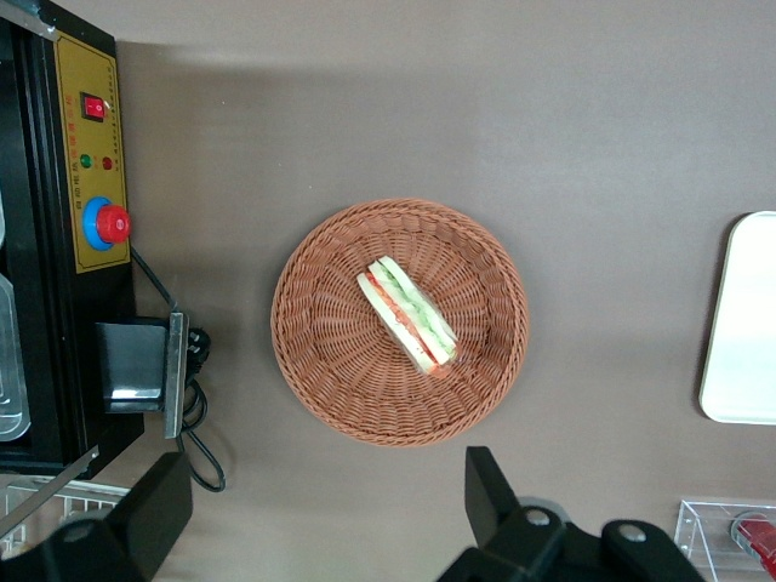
Quick one: is the round reddish-brown wicker basket located at column 341, row 360 under 10 centimeters wide? Answer yes or no.
Answer: no
Please give distance of the round reddish-brown wicker basket located at column 341, row 360 from the sandwich located at column 414, row 320.
Answer: 14.8 centimeters
Could you check which is nearer to the camera, the sandwich located at column 414, row 320 or the round reddish-brown wicker basket located at column 341, row 360?
Answer: The sandwich is nearer.
